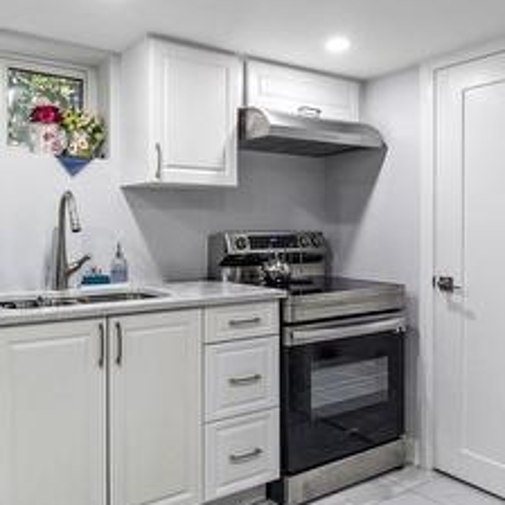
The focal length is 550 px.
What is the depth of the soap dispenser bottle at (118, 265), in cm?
276.8
